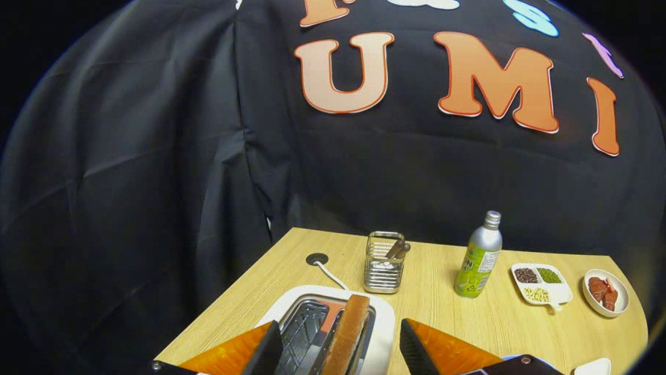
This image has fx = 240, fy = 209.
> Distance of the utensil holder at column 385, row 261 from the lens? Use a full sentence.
The utensil holder at column 385, row 261 has a depth from the camera of 39.5 cm.
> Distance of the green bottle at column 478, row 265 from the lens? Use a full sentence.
The green bottle at column 478, row 265 has a depth from the camera of 35.5 cm.
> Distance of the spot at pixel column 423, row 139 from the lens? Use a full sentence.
The spot at pixel column 423, row 139 has a depth from the camera of 63.2 cm.
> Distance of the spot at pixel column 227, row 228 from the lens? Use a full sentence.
The spot at pixel column 227, row 228 has a depth from the camera of 77.4 cm.
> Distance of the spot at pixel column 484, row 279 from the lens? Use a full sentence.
The spot at pixel column 484, row 279 has a depth from the camera of 35.7 cm.
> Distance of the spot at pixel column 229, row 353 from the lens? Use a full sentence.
The spot at pixel column 229, row 353 has a depth from the camera of 8.2 cm.
